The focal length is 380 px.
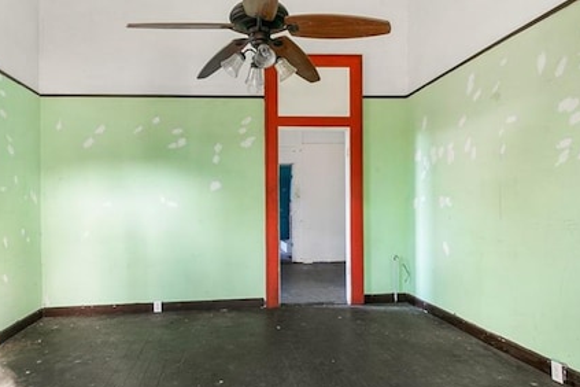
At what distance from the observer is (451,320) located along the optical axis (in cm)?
402

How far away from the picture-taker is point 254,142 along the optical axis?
14.6ft

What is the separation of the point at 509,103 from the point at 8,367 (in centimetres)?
447

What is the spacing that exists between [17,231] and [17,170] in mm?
603

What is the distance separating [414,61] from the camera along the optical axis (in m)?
4.71

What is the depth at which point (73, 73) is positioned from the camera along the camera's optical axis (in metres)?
4.03

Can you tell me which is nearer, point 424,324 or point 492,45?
point 492,45

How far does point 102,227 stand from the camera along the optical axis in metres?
4.07

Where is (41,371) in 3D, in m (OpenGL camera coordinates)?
(-1.91, -1.36, -2.67)

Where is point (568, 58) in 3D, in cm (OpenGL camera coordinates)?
(180, 89, -272)

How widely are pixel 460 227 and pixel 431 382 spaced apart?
1617 millimetres

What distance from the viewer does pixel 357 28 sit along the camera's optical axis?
253 centimetres

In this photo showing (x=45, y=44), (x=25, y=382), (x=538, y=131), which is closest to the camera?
(x=25, y=382)

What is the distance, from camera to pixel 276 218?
14.8ft

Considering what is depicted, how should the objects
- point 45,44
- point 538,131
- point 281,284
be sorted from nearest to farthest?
point 538,131 < point 45,44 < point 281,284

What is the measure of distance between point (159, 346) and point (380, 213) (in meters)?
2.96

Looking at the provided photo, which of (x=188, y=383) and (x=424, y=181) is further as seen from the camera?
(x=424, y=181)

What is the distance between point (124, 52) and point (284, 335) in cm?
355

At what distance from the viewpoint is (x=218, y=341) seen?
341 centimetres

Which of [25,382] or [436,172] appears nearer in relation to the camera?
[25,382]

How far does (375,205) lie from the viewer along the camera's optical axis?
15.7ft

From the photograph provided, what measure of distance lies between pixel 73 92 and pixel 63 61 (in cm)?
38

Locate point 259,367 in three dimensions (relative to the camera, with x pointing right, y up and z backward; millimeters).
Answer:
(-250, -1344, -2905)
